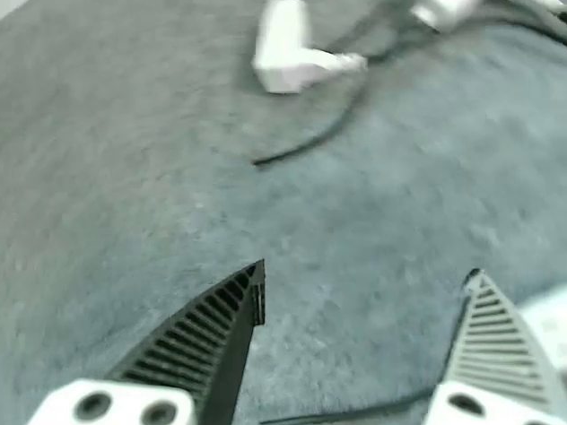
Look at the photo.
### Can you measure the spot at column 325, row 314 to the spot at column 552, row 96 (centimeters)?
16.7 centimeters

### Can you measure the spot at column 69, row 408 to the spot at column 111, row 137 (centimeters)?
25.2 centimeters

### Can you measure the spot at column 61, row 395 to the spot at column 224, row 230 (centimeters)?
18.1 centimeters

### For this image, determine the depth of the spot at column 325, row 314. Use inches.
8.9 inches

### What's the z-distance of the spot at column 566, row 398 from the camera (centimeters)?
7.5 centimeters

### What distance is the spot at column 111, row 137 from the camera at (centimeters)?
29.1 centimeters

